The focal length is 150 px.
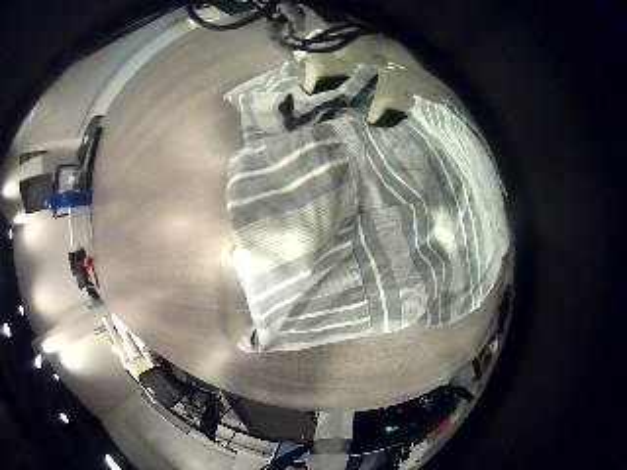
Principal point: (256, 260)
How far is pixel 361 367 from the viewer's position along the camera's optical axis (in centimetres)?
13.1

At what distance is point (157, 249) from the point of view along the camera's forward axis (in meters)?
0.211

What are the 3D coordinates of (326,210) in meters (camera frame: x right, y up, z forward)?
(0.034, 0.024, 0.064)

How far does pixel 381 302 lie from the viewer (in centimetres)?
7.6

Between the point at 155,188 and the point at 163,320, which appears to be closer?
the point at 155,188

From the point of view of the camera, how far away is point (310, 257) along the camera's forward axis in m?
0.065

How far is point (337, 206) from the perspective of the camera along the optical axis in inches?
2.70

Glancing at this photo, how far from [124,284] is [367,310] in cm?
50.5

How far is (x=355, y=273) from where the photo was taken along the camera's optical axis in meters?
0.088

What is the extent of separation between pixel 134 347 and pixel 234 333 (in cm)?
227.4

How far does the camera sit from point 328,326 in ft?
0.309

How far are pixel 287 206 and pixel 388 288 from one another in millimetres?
85

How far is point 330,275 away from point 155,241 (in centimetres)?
24.5

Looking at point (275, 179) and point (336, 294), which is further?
point (336, 294)

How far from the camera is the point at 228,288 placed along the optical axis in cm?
17.3

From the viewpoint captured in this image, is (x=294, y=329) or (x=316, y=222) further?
(x=294, y=329)

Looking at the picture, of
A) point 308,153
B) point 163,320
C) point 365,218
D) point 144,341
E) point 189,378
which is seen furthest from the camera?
point 189,378

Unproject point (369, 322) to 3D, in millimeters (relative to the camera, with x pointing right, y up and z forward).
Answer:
(79, -43, 80)

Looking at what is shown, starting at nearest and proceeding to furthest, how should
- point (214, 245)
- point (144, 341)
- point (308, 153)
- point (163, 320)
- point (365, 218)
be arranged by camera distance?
point (308, 153) → point (365, 218) → point (214, 245) → point (163, 320) → point (144, 341)

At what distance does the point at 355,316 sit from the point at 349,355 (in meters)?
0.100

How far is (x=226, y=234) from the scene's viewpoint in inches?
6.11

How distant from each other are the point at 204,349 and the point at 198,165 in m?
0.288

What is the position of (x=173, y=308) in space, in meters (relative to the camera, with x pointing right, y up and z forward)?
(-0.146, -0.085, 0.234)
